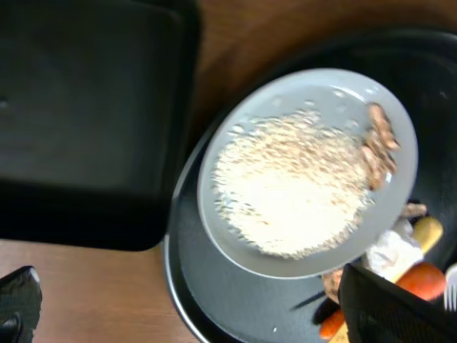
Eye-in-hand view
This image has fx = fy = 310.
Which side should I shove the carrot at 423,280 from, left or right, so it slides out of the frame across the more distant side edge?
right
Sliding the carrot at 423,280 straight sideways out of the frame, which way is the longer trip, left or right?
left
